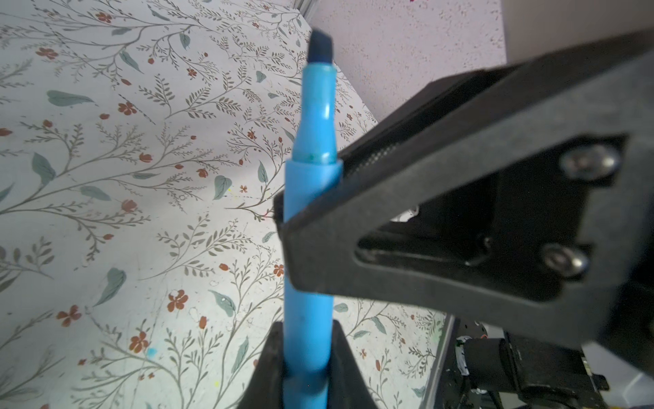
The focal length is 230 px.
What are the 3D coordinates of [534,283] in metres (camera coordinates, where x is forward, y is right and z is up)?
(0.057, 0.056, -0.019)

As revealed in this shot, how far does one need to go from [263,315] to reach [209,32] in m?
0.413

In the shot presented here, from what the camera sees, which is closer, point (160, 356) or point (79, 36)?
point (160, 356)

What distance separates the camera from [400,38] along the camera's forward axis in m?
0.536

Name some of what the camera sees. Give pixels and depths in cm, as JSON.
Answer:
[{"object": "blue pen", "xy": [304, 191], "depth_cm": 5.5}]

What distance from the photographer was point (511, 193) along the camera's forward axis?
0.193 feet

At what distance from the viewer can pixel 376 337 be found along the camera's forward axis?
0.303 m

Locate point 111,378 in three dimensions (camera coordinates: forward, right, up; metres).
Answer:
(0.164, -0.141, -0.119)

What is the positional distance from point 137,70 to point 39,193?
171 millimetres

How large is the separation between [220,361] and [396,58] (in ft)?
2.128

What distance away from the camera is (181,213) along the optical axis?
9.33 inches

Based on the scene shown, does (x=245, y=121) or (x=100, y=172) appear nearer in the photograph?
(x=100, y=172)

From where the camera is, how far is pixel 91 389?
0.516ft

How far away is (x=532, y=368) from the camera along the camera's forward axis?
0.273 m

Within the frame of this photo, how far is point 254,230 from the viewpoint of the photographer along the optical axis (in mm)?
272

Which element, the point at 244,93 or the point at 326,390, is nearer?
the point at 326,390

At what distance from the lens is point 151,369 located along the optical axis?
177mm

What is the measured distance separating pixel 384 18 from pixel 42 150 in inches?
25.54
